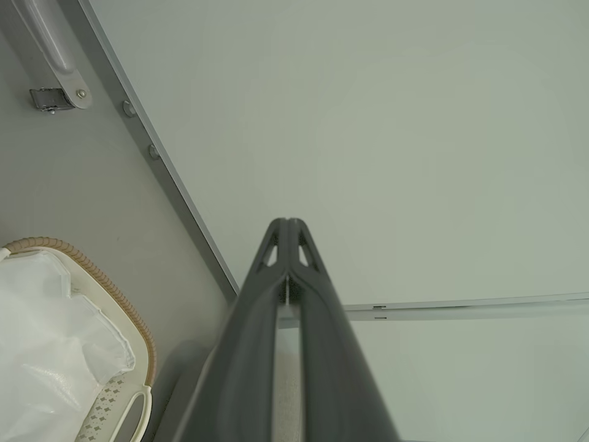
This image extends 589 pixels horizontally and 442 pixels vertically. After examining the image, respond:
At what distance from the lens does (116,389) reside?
44.4 centimetres

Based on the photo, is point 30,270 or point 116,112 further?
point 116,112

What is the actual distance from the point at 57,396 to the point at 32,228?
0.244 metres

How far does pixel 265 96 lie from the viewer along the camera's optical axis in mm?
536

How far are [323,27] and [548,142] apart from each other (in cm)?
42.4

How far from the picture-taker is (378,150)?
22.41 inches

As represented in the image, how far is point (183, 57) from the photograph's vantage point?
511mm

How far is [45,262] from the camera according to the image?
1.070 feet

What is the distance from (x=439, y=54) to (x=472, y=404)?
114.2 centimetres

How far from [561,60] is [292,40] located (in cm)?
40.3

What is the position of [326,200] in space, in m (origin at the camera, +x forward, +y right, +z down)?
(0.656, 0.069, -0.045)

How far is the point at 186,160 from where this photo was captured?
641mm

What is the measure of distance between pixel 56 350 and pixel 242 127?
46.7cm

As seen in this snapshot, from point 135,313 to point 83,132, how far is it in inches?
14.06

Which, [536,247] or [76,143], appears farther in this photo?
[536,247]

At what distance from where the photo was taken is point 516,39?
42.7cm

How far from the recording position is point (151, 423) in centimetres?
59.8

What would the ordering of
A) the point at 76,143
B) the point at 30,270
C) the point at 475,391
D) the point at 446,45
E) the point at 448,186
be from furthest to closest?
the point at 475,391, the point at 448,186, the point at 76,143, the point at 446,45, the point at 30,270

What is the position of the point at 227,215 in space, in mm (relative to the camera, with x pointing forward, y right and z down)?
(719, -160, -15)

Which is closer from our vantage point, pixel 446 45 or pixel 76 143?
pixel 446 45

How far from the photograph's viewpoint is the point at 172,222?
2.444ft

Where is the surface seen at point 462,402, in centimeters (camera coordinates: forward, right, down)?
(105.9, 58.2, 62.9)

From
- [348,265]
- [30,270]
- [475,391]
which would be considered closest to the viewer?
[30,270]
